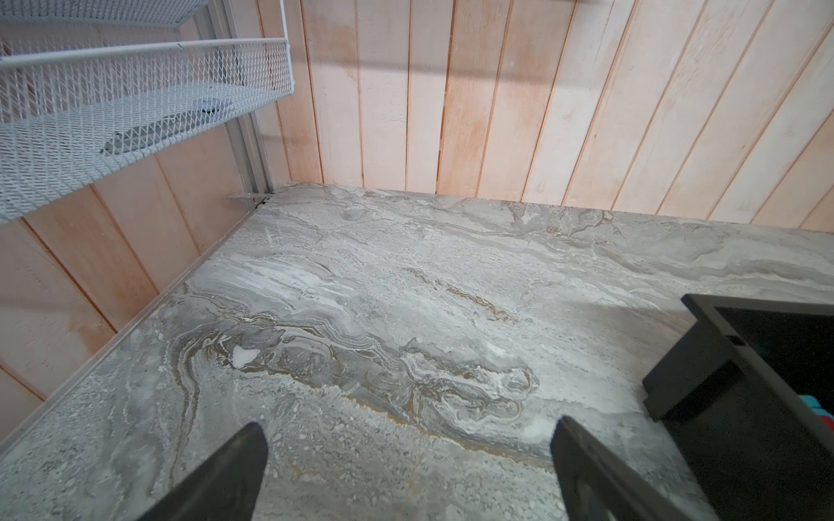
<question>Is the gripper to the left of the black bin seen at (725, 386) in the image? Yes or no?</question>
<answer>Yes.</answer>
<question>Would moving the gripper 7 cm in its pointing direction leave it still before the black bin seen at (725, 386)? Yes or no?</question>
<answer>No.</answer>
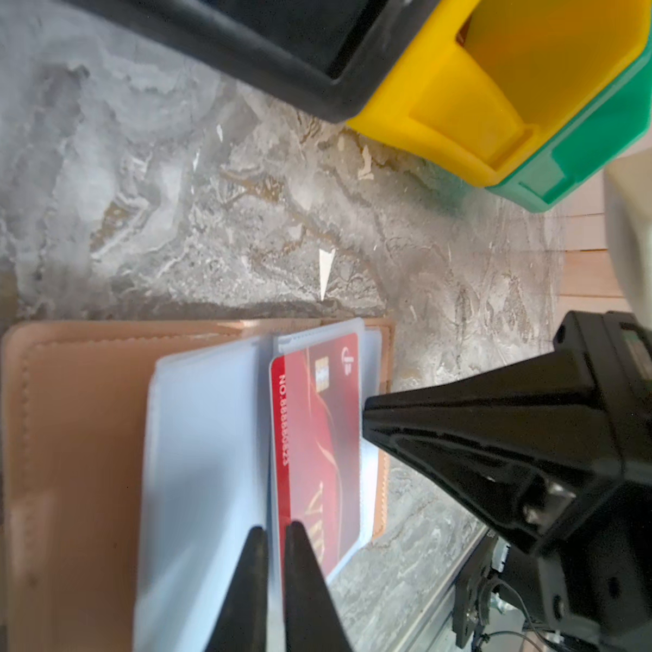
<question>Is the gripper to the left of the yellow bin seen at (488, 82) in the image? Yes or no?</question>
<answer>Yes.</answer>
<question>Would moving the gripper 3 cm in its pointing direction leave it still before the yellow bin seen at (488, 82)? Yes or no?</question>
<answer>Yes.</answer>
